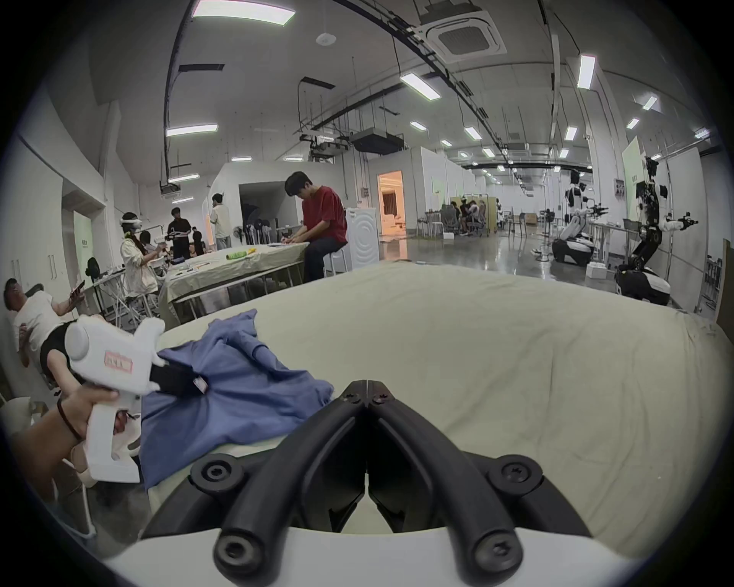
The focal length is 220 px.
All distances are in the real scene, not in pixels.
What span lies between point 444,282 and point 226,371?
0.687 meters

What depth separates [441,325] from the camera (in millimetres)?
447

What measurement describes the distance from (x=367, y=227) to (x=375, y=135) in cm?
477.5

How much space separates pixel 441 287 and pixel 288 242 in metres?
1.524

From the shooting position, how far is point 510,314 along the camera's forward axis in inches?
17.76

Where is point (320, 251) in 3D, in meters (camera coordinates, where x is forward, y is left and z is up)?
(1.718, 0.376, 0.349)

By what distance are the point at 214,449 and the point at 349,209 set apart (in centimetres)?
269.4

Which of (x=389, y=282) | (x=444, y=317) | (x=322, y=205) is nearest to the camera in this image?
(x=444, y=317)

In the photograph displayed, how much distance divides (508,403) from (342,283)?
0.692 metres

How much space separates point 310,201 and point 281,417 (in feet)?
6.368

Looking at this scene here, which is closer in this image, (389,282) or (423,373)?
(423,373)

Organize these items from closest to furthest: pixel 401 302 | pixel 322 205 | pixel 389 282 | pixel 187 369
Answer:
pixel 187 369 < pixel 401 302 < pixel 389 282 < pixel 322 205

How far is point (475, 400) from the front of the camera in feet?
0.786

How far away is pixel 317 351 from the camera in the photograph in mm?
391

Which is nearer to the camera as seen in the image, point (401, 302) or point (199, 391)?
point (199, 391)

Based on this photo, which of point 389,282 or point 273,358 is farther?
point 389,282

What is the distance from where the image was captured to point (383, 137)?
5673 millimetres

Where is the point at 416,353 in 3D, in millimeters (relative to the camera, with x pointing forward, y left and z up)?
(360, -85, -102)

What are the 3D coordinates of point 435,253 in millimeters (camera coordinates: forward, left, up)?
(4025, -1320, 779)

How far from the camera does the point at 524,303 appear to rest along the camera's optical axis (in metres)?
0.501

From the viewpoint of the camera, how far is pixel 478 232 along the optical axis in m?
6.047

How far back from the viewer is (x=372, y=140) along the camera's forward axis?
5810mm

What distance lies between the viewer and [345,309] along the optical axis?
579 millimetres
